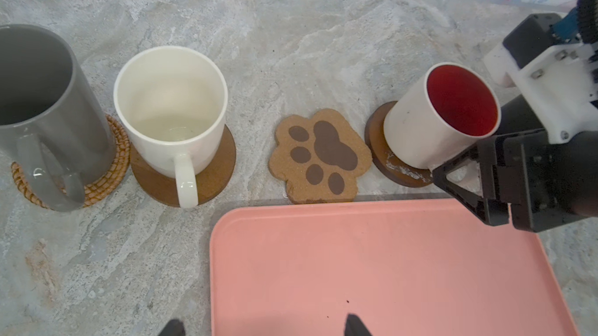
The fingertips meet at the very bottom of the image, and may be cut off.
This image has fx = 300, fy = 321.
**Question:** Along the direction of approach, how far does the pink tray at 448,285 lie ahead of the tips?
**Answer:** Roughly 15.8 centimeters ahead of the tips.

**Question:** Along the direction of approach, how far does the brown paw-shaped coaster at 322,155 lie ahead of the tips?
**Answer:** Roughly 24.3 centimeters ahead of the tips.

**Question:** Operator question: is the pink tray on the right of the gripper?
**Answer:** yes

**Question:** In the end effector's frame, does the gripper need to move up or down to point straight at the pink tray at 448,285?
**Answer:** To aim directly at the pink tray at 448,285, the end effector must shift, in its own frame, down.

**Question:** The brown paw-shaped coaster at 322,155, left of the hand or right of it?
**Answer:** I'm going with right.

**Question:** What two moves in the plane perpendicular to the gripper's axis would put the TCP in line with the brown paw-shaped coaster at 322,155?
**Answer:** Move the gripper 7.2 centimeters to the right and 5.8 centimeters down.

